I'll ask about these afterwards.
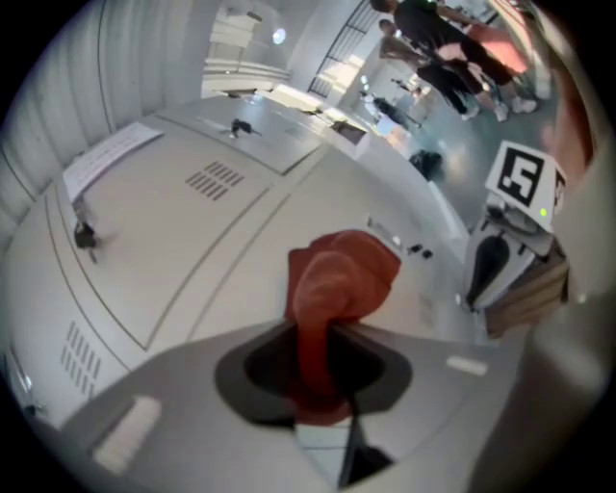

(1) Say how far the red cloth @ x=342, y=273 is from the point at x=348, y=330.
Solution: 4.0 centimeters
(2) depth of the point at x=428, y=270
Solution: 31.2 centimeters
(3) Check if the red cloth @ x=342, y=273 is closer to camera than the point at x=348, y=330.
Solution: No
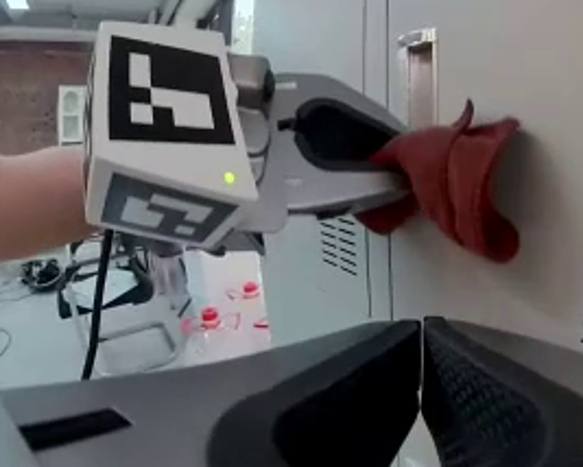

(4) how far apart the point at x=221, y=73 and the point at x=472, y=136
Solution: 13.3 centimeters
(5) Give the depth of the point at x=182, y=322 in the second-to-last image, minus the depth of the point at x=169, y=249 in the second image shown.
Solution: -248.2 centimeters
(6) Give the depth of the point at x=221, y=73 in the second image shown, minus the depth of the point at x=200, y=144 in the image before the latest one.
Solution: -4.1 centimeters
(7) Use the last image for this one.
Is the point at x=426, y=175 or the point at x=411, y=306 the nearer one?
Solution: The point at x=426, y=175
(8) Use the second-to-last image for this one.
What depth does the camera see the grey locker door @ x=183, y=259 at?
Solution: 11.9 centimeters
